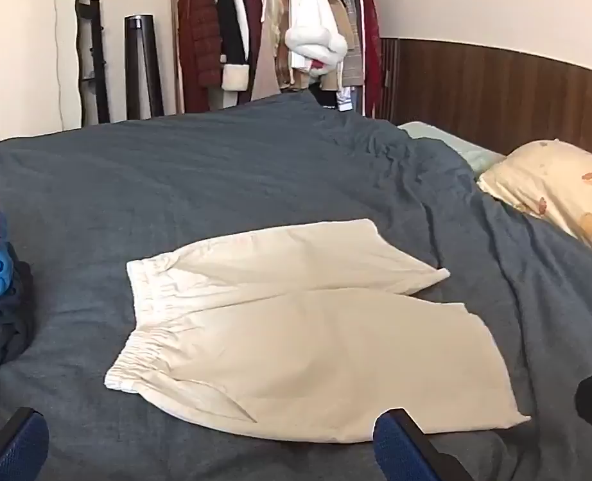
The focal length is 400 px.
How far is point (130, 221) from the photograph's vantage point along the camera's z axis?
65.7 centimetres

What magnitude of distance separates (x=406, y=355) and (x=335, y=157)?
789 mm

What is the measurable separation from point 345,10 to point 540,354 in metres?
1.699

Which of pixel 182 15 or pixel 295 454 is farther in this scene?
pixel 182 15

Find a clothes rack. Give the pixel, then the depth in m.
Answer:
[273,31], 1.611 m

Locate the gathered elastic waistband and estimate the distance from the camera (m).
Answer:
(144,317), 0.430 m

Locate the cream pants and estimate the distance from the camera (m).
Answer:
(299, 332), 0.393 m

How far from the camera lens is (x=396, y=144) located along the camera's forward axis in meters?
1.138

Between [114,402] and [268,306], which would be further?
[268,306]

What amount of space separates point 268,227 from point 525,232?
532 mm

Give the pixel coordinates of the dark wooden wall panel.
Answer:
[537, 101]

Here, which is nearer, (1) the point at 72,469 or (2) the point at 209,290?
(1) the point at 72,469

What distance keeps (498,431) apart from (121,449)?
13.62 inches

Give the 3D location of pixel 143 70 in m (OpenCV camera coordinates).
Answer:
(-0.713, -0.881, 1.771)

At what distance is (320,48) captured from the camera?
1.633 m

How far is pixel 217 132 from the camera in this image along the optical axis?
1302 mm

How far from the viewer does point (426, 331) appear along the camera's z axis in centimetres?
43.0

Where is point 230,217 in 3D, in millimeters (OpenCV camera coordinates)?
(-115, -42, 703)

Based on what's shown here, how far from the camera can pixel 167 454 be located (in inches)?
10.86

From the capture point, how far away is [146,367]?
0.349m

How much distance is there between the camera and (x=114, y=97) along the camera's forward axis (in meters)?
1.837
